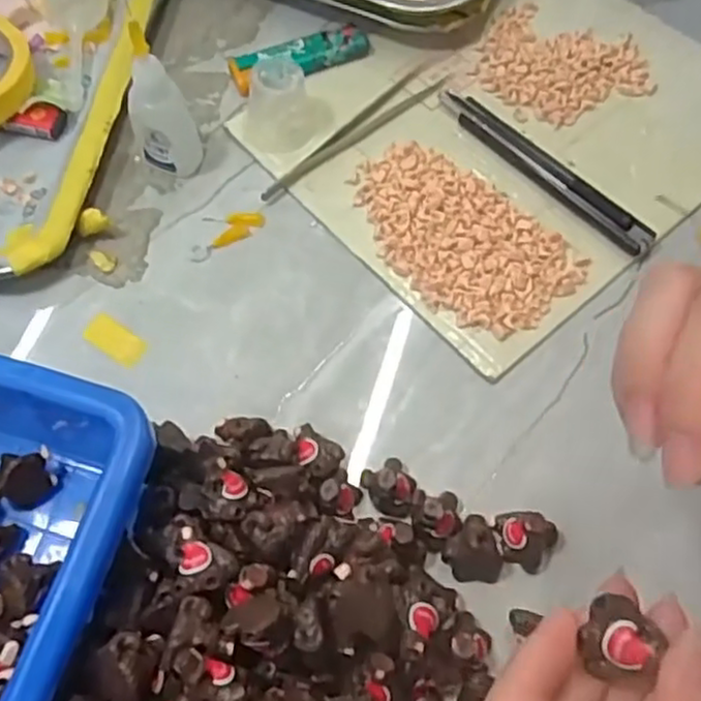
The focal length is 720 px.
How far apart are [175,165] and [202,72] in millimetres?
73

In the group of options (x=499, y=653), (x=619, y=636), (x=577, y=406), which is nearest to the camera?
(x=619, y=636)

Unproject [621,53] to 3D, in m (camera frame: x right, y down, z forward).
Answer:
(0.152, -0.169, 0.411)

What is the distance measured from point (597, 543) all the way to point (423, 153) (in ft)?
0.667

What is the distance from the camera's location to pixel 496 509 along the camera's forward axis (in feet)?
0.977

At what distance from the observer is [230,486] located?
261mm

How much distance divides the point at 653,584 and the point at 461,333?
12.6cm

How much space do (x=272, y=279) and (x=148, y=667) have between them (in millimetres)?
181

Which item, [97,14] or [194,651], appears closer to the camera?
[194,651]

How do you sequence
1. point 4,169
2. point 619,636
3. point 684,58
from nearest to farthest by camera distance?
1. point 619,636
2. point 4,169
3. point 684,58

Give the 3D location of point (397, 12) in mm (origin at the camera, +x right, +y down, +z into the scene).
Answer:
(25, -186, 389)

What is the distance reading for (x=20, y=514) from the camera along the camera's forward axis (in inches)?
11.49

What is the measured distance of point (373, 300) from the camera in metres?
0.344

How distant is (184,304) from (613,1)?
1.036 ft

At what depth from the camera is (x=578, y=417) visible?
0.323 metres

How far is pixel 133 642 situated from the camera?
0.756ft

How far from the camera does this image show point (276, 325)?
337mm

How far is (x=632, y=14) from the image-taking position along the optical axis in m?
0.428

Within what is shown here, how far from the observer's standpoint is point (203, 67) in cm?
40.1

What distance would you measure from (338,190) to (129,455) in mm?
184

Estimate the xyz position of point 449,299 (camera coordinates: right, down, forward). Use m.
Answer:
(0.045, -0.025, 0.338)

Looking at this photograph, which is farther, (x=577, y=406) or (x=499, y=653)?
(x=577, y=406)
